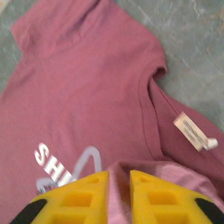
Query: How far is the fingertip position from the shirt @ (75, 93)? Tell me briefly.
Result: 19.8 centimetres.
